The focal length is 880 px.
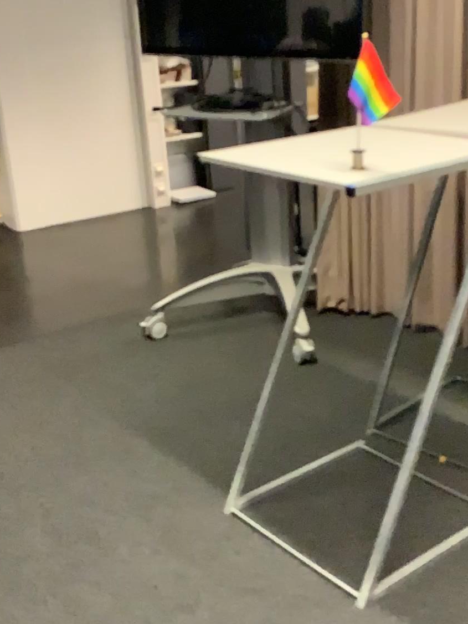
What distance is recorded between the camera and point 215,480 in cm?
290

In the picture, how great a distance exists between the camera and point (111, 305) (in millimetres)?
4492

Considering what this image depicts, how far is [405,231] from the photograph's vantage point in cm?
390

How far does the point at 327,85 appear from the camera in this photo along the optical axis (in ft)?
13.0

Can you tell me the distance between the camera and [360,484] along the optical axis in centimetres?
279

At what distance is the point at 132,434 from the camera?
321 cm

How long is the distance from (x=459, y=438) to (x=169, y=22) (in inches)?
85.4

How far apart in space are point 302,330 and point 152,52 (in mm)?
1799

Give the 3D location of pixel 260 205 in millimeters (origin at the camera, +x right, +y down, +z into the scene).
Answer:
(127, -505, 4173)

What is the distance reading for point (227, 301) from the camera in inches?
173

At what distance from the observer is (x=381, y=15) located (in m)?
3.64

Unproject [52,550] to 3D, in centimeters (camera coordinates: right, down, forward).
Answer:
(-52, 68, 256)

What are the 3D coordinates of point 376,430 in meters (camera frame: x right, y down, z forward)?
(0.51, 0.42, 3.13)

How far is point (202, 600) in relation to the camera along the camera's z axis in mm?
2306
